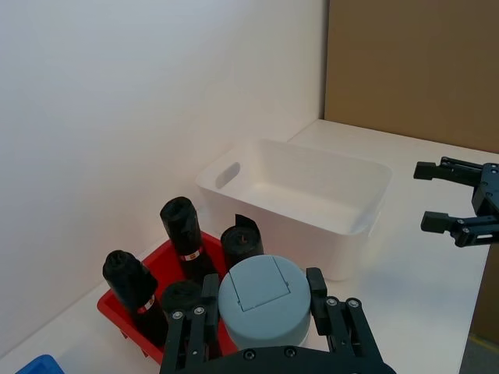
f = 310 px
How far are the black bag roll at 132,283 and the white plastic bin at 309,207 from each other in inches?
15.2 inches
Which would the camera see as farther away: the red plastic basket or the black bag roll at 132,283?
The red plastic basket
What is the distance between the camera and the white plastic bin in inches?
24.5 inches
